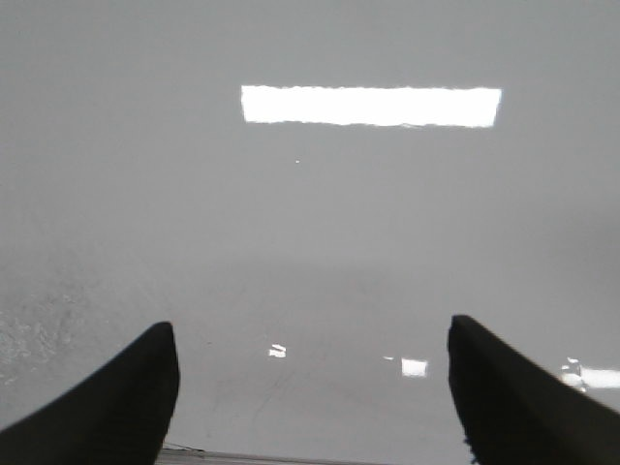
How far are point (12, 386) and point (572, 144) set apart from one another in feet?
1.42

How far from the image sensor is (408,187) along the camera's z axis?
347 mm

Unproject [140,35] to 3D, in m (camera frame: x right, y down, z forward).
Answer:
(-0.138, -0.150, 0.383)

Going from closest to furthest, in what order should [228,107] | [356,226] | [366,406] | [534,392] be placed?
[534,392] < [366,406] < [356,226] < [228,107]

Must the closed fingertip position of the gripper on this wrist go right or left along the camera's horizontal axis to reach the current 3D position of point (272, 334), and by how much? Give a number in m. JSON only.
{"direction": "left", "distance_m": 0.030}

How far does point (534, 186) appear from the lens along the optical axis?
1.119 ft

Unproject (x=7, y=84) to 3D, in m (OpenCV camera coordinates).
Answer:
(-0.244, -0.109, 0.380)

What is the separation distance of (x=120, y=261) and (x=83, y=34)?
0.19 metres

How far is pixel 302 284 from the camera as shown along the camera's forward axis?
33.8cm

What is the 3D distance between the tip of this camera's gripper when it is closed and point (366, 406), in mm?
225

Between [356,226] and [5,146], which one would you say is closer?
[356,226]

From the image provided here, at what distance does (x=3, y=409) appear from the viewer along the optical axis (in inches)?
13.05

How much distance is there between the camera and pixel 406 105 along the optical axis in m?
0.36

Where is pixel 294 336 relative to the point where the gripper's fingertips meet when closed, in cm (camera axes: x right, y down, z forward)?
(-1.4, 4.8, 21.4)

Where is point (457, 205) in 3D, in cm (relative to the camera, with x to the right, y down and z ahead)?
(10.3, -1.2, 34.2)

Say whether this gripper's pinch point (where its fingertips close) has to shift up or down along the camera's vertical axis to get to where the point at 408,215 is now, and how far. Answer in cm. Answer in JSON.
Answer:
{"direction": "up", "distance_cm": 3.7}

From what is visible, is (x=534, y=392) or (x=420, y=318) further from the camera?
(x=420, y=318)

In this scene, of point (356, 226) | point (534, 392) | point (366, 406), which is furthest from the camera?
point (356, 226)

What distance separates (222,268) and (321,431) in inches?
5.12

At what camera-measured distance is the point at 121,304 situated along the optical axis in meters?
0.34

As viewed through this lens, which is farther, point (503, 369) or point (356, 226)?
point (356, 226)

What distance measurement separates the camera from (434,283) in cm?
33.3

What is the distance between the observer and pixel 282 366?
32.8cm

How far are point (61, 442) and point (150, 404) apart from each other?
0.095 feet

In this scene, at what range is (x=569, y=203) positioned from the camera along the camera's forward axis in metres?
0.34

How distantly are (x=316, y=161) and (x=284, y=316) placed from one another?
11.6cm

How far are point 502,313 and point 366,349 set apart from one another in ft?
0.31
